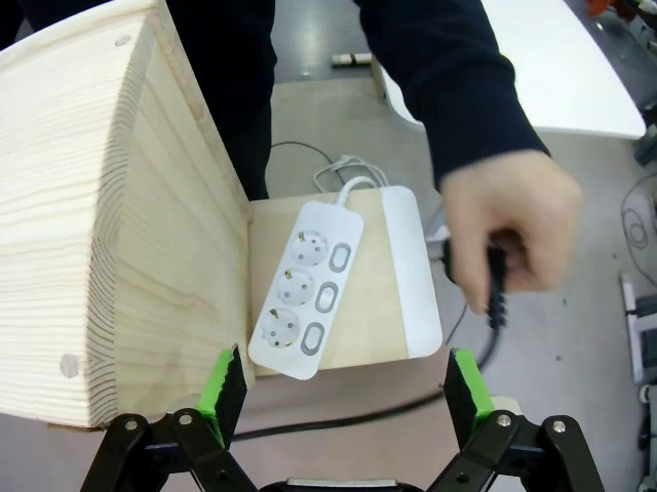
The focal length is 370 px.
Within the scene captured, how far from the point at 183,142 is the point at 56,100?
0.287 ft

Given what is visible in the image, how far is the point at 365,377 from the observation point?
0.42 m

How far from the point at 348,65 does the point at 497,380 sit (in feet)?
5.26

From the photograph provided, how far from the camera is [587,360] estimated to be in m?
1.28

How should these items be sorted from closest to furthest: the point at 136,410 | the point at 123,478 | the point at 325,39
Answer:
the point at 123,478
the point at 136,410
the point at 325,39

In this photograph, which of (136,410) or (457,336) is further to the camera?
(457,336)

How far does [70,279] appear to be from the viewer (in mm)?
102

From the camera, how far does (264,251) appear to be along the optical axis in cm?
41.2

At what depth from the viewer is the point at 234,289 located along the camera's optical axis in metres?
0.32

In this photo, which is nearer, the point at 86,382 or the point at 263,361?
the point at 86,382

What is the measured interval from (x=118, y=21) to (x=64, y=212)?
0.10 meters

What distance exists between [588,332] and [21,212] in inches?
69.62

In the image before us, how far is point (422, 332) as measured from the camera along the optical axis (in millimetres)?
382

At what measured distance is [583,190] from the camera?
4.989ft

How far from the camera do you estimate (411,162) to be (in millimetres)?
1531

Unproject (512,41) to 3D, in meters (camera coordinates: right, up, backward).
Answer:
(0.383, 0.445, -0.619)

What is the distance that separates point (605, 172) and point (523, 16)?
4.512 feet

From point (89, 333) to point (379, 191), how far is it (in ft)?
1.22

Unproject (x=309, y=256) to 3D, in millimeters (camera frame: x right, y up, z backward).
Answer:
(-20, -3, -369)

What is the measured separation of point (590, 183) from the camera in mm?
1534

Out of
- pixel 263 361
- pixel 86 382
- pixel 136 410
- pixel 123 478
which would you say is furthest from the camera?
pixel 263 361

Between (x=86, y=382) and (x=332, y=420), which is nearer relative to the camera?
(x=86, y=382)

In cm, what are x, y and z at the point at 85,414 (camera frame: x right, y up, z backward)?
(-7.5, -5.0, -9.0)
